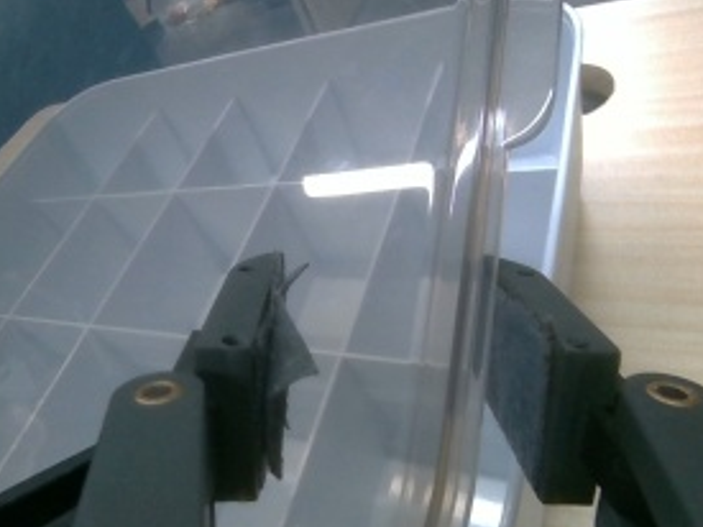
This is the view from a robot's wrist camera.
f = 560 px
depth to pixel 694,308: 8.3 inches
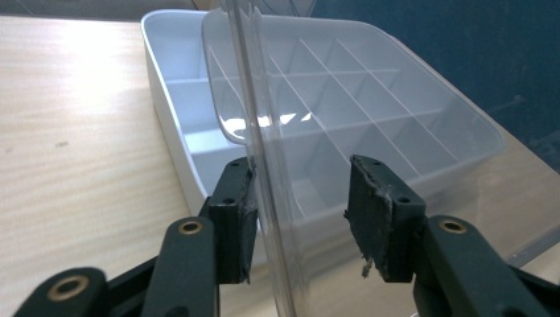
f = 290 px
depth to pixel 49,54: 11.5 inches
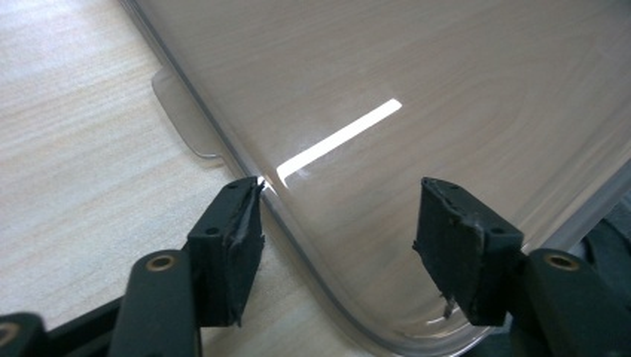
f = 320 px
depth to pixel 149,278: 2.3 inches
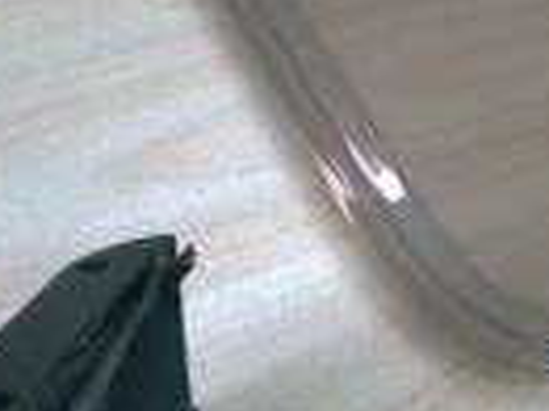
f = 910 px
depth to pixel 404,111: 6.3 inches
